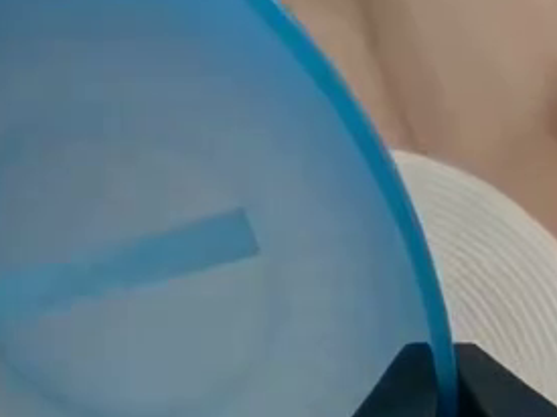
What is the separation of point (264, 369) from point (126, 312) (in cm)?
3.8

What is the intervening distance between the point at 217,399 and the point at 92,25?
9.2 centimetres

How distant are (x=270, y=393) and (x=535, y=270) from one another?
0.816 ft

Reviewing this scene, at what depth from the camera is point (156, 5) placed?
0.141 meters

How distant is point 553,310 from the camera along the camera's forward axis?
351 millimetres

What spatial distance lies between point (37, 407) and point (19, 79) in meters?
0.085

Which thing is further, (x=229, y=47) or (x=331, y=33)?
(x=331, y=33)

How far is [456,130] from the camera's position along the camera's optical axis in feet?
1.361

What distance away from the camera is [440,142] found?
1.361ft

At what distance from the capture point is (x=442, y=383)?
0.291 feet

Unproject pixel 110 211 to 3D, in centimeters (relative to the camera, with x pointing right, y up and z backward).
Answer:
(-4.0, -0.1, -17.0)

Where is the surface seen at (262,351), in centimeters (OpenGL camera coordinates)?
(-0.4, -3.6, -16.5)

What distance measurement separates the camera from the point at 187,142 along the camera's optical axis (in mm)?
157

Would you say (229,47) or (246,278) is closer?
(229,47)

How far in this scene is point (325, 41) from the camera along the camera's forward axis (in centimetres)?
47.2

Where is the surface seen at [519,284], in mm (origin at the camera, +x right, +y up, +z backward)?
(138, -43, -363)

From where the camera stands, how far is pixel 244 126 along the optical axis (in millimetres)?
150

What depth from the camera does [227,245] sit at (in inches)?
6.48

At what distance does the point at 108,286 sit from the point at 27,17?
0.213 ft

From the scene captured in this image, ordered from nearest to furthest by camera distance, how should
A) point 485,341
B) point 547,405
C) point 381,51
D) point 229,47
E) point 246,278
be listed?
point 547,405 < point 229,47 < point 246,278 < point 485,341 < point 381,51

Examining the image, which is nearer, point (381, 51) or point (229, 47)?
point (229, 47)

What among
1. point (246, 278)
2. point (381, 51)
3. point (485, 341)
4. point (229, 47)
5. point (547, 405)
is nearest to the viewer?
point (547, 405)

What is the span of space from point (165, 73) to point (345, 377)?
3.09 inches
